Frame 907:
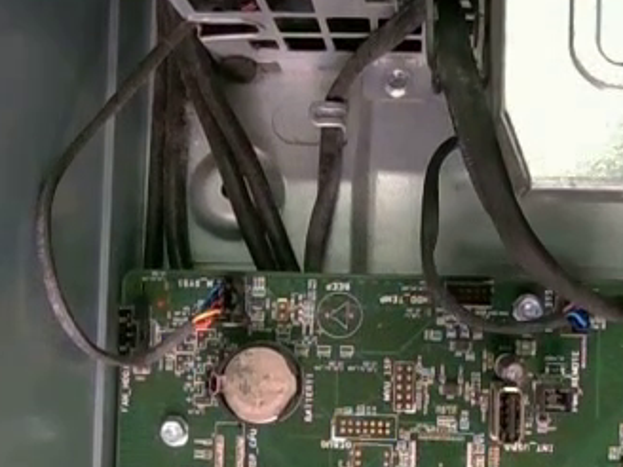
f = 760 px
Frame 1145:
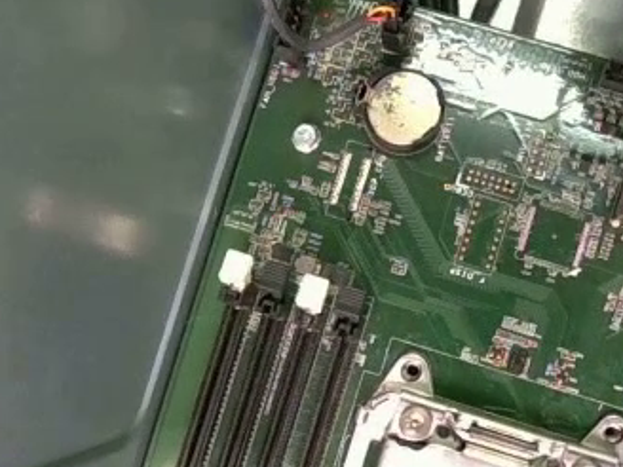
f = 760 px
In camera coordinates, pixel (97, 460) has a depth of 18 cm.
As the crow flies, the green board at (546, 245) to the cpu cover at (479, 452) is 6 cm.
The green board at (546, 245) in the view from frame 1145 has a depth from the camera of 20 cm.
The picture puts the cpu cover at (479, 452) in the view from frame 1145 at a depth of 19 cm.
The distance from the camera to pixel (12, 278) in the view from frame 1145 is 13 cm.
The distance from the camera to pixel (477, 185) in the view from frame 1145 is 20 cm.
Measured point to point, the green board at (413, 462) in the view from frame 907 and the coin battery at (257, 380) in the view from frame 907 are 5 cm apart.
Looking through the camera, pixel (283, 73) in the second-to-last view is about 23 cm away.
